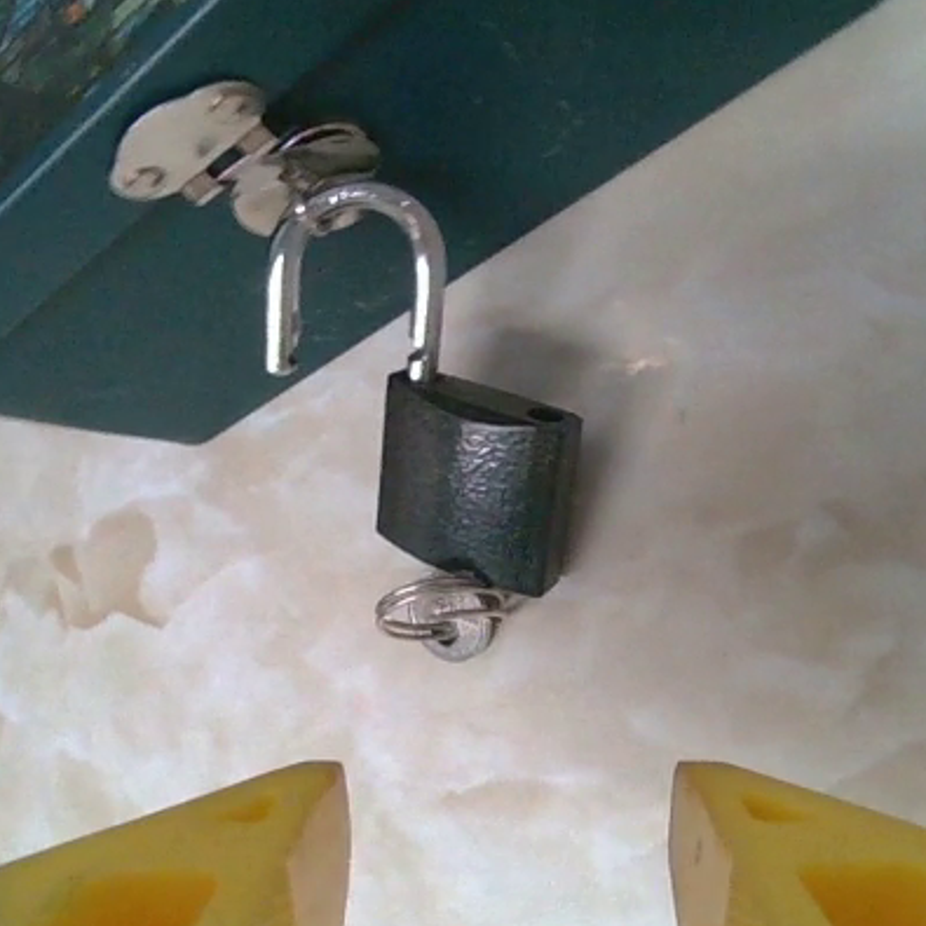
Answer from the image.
The blue painted tin at x=528, y=52 closer than 140 mm to the fingertips?
Yep.
Tell me how far the end effector's fingertips are from the dark grey padlock at x=477, y=486. I need it in mm. Number only.
54
Along the approach vector, what's the offset from the TCP to the small silvery key at x=448, y=615 (mm)? Number only.
53
How big is the sideways gap from the hand to the small silvery key at x=448, y=615, and which way (mm)? Number only. Count left as positive.
9
